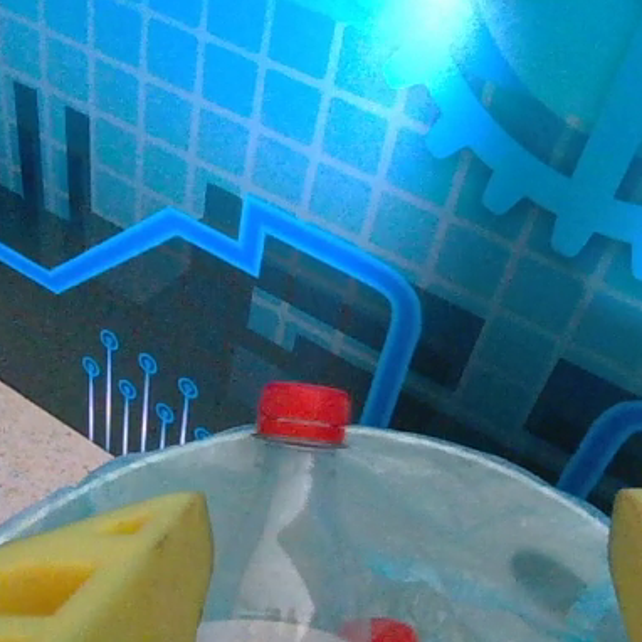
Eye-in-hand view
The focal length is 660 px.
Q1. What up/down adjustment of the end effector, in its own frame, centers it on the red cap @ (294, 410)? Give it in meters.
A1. 0.061 m down

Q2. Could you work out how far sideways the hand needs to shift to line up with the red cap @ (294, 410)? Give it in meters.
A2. 0.036 m left

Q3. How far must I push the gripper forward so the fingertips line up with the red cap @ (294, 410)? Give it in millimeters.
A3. about 105 mm

